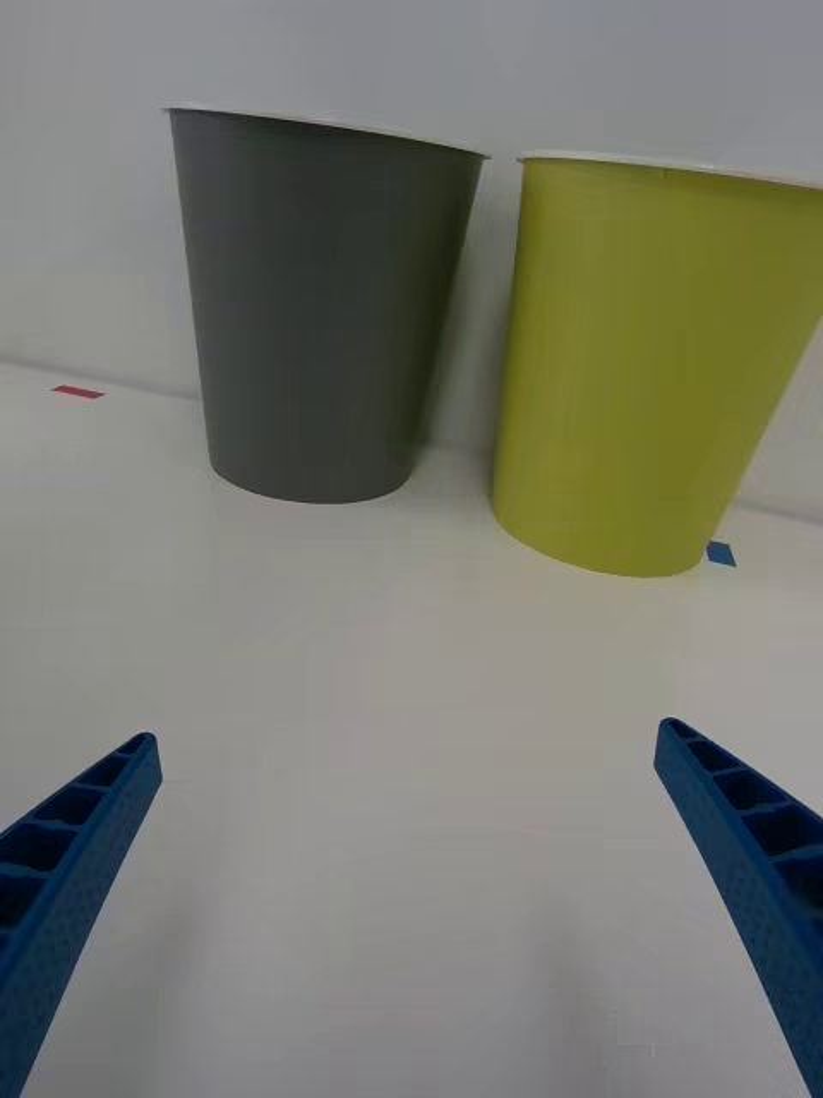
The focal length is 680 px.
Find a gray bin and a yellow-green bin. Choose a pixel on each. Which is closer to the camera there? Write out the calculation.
Gray bin: pixel (321, 295), depth ≈ 39.6 cm
Yellow-green bin: pixel (647, 345), depth ≈ 35.9 cm
Comparison: 35.9 < 39.6
Closer: yellow-green bin
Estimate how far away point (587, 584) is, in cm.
42.0
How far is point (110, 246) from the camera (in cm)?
59.0
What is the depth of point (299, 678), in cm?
30.6
